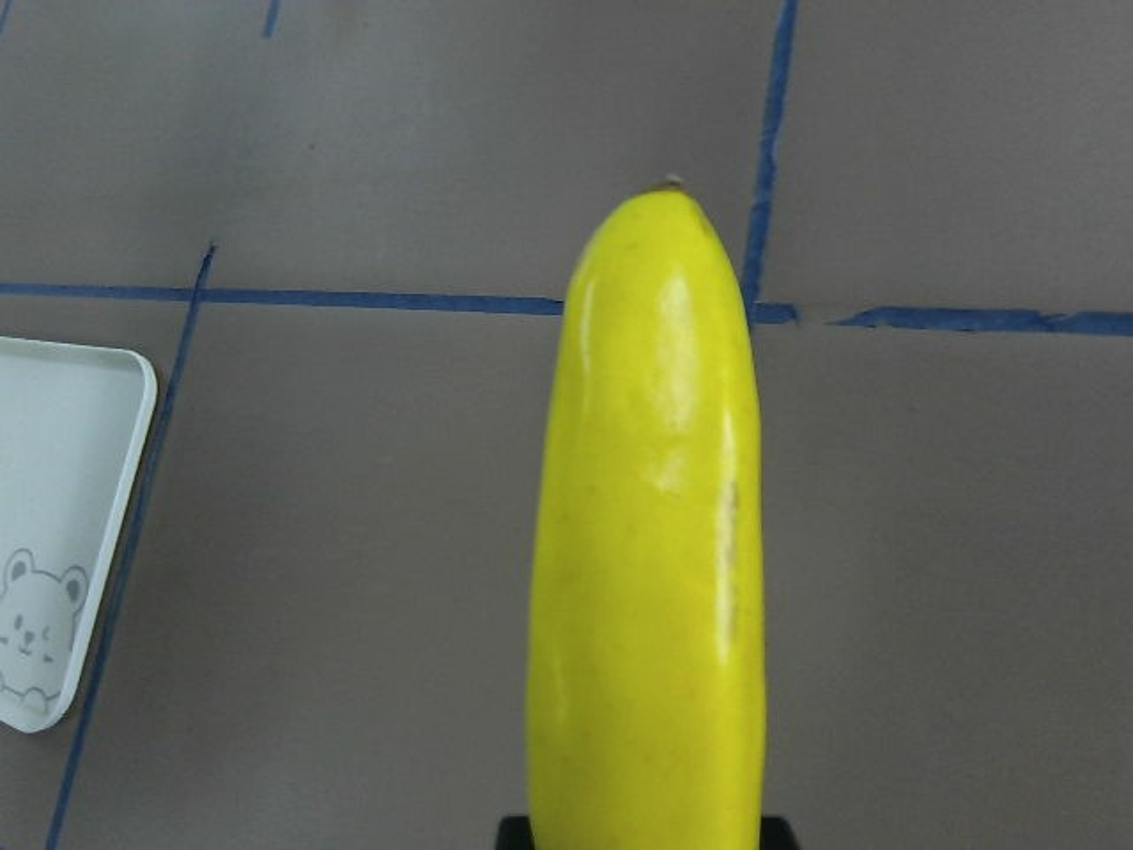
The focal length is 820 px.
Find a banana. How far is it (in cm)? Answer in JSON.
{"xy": [647, 698], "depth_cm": 12.8}
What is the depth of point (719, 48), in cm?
45.3
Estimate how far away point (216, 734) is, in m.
0.50
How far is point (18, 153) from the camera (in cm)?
79.1
